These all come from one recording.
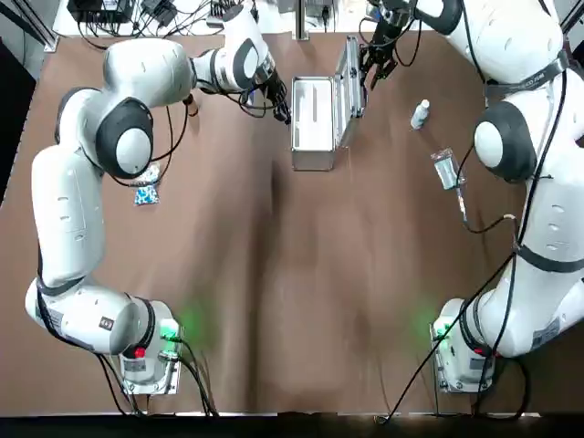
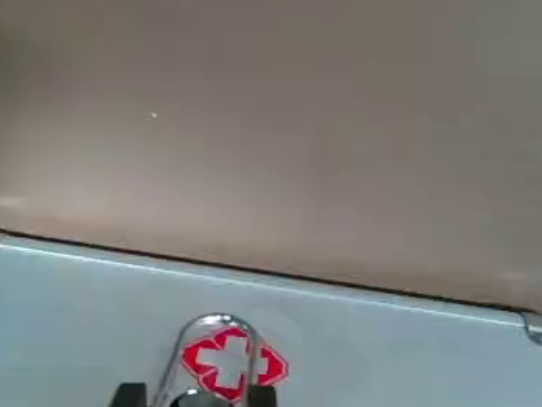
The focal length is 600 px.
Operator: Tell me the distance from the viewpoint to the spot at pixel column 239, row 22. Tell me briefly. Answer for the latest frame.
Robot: Looks like 193 mm.
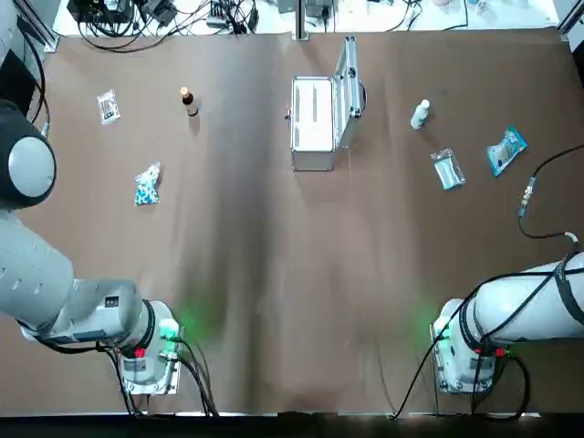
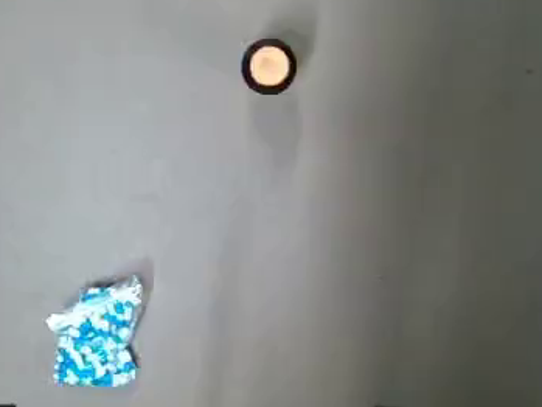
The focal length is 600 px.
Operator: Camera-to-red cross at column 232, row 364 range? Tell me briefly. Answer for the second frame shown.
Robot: I'd say 187 mm.
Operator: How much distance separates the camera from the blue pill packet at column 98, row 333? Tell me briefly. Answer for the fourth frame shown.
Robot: 589 mm.
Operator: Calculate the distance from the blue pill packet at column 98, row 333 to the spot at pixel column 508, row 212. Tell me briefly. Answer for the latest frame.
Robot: roughly 415 mm
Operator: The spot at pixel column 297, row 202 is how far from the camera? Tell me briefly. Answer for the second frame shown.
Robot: Around 223 mm.
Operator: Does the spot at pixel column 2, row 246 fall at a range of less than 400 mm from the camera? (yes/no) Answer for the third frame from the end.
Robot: yes
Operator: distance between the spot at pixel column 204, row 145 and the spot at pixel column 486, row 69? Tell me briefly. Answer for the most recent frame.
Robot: 265 mm or so.
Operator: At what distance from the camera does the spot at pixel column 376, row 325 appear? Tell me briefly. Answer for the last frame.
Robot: Its depth is about 607 mm.
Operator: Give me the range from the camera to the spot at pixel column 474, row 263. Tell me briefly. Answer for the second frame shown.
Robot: Looks like 227 mm.
